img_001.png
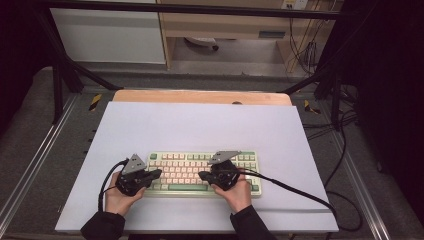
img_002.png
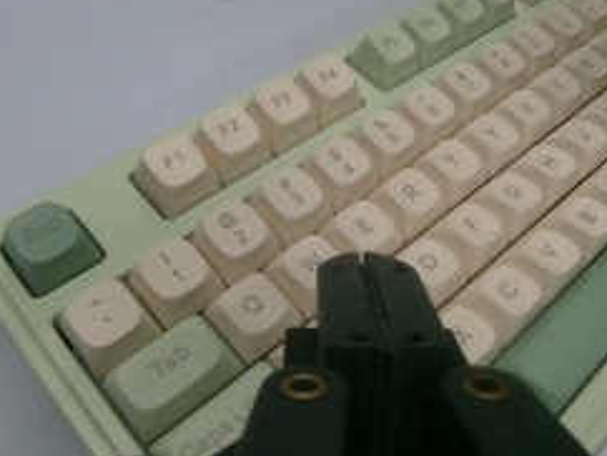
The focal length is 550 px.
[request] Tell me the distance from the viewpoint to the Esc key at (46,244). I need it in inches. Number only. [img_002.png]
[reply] 5.1
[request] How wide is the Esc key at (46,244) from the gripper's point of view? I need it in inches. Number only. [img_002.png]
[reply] 0.7
